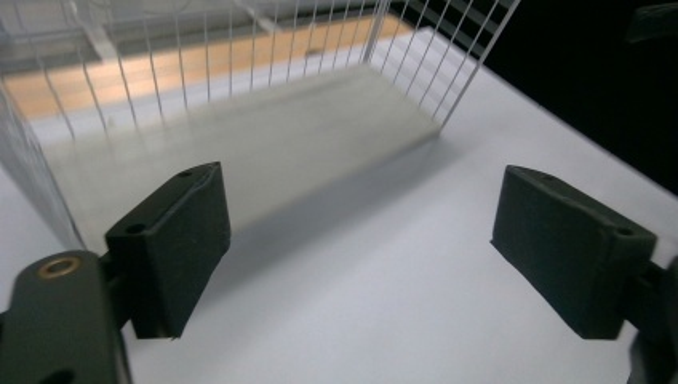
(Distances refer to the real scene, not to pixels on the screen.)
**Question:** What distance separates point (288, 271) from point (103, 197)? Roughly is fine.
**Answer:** About 0.16 meters

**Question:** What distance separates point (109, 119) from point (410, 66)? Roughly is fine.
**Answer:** About 0.42 meters

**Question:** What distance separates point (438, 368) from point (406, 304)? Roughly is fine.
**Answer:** About 0.05 meters

